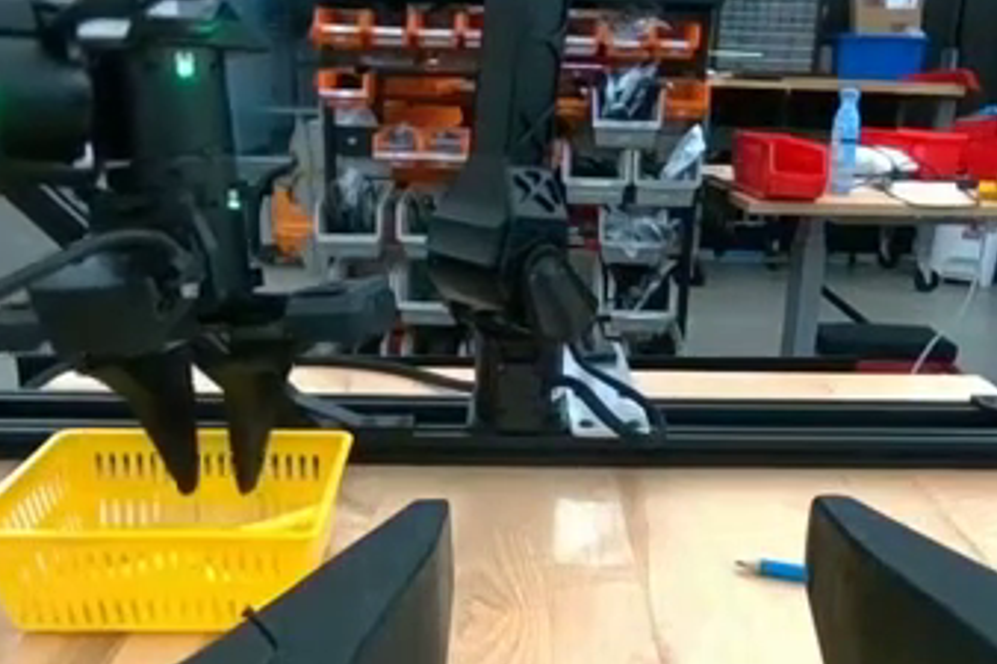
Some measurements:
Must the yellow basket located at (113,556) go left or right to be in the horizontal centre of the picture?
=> right
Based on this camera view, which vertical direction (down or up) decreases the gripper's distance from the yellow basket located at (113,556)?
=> down
